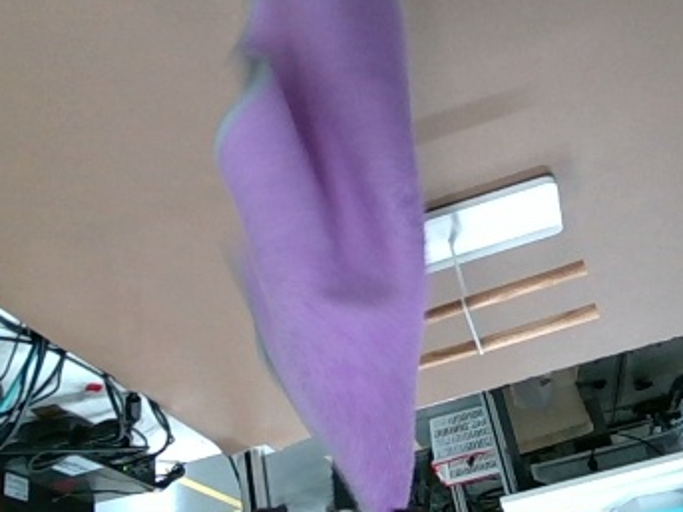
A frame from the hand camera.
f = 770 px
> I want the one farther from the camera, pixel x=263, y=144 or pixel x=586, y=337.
Between pixel x=263, y=144 and pixel x=586, y=337, the one lying at greater depth is pixel x=586, y=337.
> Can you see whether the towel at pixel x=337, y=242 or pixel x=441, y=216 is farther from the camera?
When the towel at pixel x=337, y=242 and pixel x=441, y=216 are compared by camera distance, the farther is pixel x=441, y=216.
